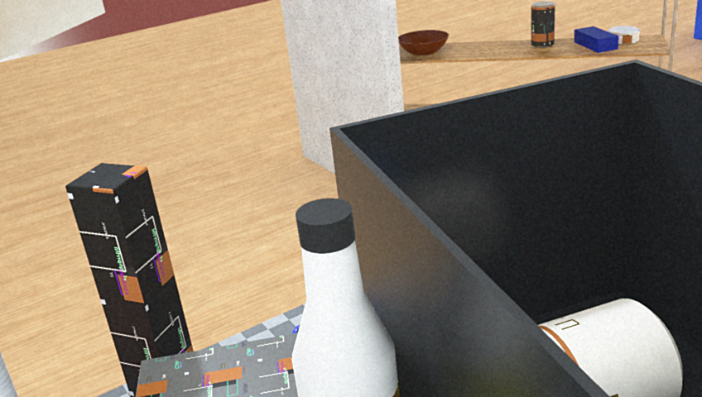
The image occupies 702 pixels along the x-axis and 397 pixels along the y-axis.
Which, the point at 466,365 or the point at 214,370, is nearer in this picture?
the point at 466,365

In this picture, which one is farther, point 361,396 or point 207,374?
point 207,374

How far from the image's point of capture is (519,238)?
61.5 centimetres

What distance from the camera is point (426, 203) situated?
57.0 cm

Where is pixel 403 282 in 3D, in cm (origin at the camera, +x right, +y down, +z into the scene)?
(3.2, 5.1, 44.1)

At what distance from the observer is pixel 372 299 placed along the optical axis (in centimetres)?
52.4

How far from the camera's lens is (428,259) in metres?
0.389

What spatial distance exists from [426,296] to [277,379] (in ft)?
0.557

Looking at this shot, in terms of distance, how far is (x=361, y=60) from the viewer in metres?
2.075

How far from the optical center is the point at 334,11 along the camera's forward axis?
83.23 inches

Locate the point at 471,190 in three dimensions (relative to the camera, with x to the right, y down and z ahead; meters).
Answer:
(0.095, -0.006, 0.579)

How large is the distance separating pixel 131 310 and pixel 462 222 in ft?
0.881

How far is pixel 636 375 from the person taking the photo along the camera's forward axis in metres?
0.487

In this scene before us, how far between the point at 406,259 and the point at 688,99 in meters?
0.264

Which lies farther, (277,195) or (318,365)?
(277,195)

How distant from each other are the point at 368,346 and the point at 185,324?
0.840 ft

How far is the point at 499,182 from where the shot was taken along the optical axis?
0.585 metres

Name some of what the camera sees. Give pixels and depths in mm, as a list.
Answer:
- bottle [338, 313]: 394 mm
- box [130, 265]: 543 mm
